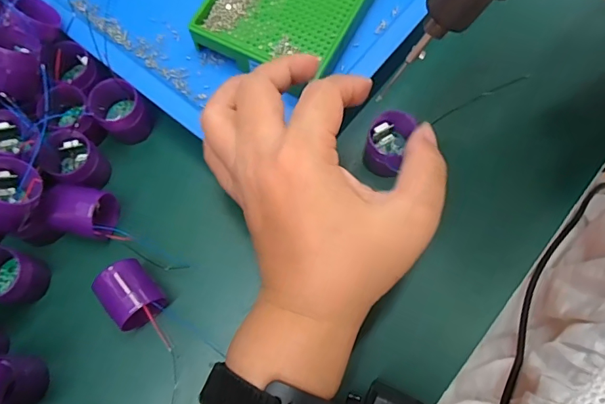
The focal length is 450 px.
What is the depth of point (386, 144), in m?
0.26
